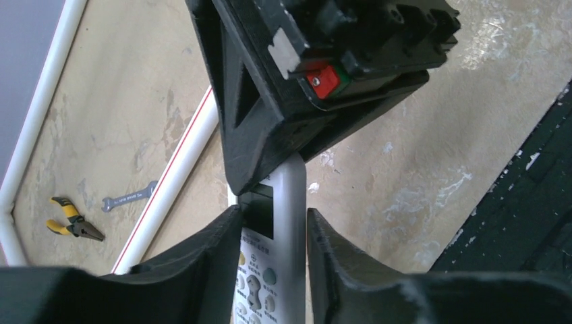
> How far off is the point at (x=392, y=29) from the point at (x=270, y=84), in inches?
1.3 in
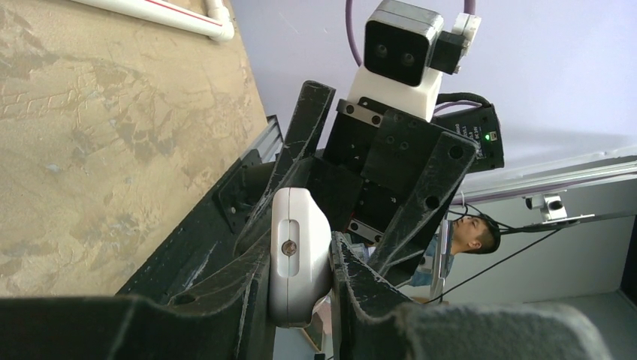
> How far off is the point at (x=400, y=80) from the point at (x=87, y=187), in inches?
9.9 in
